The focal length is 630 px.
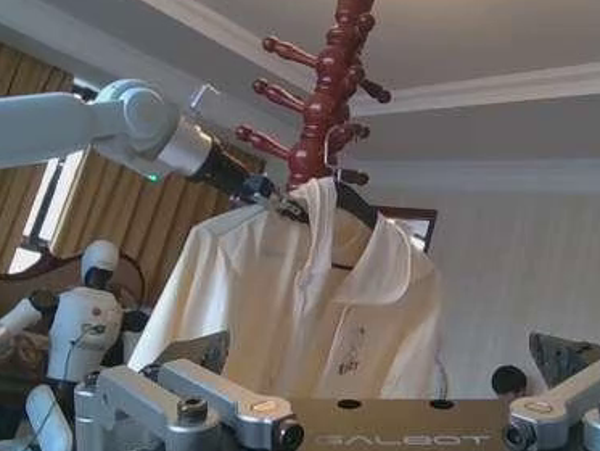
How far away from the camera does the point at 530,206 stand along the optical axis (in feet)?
14.25

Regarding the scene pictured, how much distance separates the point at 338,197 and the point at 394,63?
3038 mm

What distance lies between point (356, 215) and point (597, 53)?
2.52 meters

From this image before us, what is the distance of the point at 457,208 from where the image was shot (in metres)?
4.89

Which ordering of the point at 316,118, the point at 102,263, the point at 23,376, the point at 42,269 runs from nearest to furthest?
the point at 316,118
the point at 102,263
the point at 23,376
the point at 42,269

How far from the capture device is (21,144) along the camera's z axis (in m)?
0.69

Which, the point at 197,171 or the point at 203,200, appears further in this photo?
the point at 203,200

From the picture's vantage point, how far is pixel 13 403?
3499 mm

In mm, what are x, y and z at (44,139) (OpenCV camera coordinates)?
(-277, -94, 701)

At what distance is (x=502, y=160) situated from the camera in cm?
455.8

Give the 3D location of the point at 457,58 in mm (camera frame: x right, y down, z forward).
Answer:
(890, -942, 3463)

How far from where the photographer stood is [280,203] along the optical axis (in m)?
0.89

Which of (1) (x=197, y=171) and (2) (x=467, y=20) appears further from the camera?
(2) (x=467, y=20)

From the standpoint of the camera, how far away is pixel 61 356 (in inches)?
105.84

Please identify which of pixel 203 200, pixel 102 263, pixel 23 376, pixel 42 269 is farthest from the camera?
pixel 203 200

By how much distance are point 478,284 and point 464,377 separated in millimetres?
671

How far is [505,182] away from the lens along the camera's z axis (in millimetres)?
4576

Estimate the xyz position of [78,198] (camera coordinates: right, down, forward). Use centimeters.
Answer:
(-170.4, -20.9, 498.3)

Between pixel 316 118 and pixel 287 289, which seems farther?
pixel 316 118

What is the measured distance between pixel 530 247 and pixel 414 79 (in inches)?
55.78

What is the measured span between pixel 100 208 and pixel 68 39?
55.36 inches

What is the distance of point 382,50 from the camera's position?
3671 millimetres

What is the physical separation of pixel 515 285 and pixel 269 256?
3.72 m
